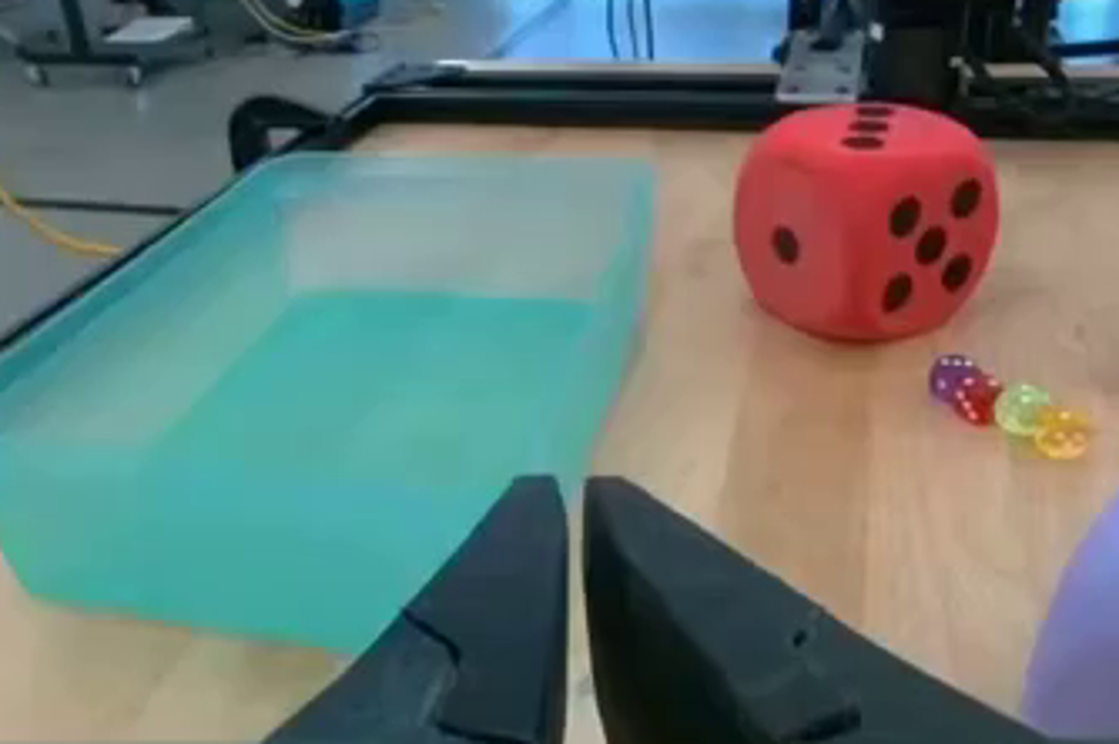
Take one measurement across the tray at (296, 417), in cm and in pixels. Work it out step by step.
True span ≈ 29.3 cm
Opposite edges: (42, 596), (649, 166)
Span in the image = √((649 − 42)² + (596 − 166)²) = 744 px
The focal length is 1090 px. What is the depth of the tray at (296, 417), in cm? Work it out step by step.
Distance = focal length × true span / span in the image = 1090 × 29.3 / 744 = 42.9 cm
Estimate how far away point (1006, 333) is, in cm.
45.0
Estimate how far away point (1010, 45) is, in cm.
70.7
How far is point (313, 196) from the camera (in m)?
0.519
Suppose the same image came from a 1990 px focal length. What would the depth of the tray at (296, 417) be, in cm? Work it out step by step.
Distance = focal length × true span / span in the image = 1990 × 29.3 / 744 = 78.4 cm
